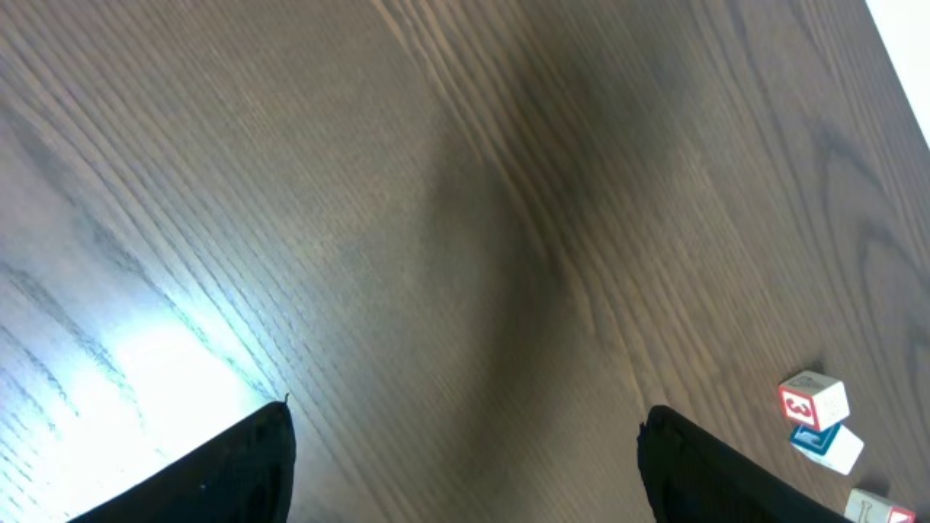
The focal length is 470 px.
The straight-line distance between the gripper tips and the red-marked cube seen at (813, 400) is 37 centimeters.
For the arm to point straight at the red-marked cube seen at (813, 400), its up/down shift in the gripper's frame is 17 centimeters down.
